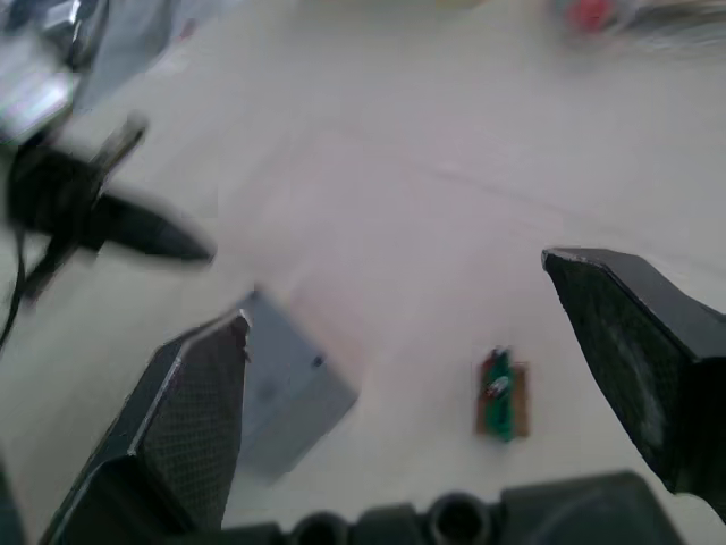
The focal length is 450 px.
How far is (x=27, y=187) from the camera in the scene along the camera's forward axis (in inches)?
8.70

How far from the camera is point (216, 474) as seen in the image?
77 millimetres

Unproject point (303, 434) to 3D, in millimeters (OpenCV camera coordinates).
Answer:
(-33, 84, 229)

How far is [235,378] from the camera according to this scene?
93 mm

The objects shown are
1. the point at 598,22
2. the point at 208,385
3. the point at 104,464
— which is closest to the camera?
the point at 104,464

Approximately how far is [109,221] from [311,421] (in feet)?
0.504

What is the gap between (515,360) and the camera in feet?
0.800

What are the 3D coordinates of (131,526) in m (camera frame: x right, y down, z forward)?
(-0.032, 0.035, 0.060)

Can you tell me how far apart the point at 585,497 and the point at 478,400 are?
0.643 feet

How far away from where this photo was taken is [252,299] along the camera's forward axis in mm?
237

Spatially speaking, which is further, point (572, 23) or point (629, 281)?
point (572, 23)

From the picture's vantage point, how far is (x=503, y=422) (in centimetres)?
22.5

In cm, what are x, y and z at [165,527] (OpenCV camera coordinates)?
(-2.9, 3.7, 6.4)

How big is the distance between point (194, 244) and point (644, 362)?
244 millimetres

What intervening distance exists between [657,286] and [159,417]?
80mm

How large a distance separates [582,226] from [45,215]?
0.313 m

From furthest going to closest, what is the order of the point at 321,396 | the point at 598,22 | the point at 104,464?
the point at 598,22, the point at 321,396, the point at 104,464

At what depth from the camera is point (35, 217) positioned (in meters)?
0.227

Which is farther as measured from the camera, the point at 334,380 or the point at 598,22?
the point at 598,22

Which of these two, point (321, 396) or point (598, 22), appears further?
point (598, 22)

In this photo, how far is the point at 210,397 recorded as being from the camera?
81mm

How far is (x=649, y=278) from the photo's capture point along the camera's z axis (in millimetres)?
75
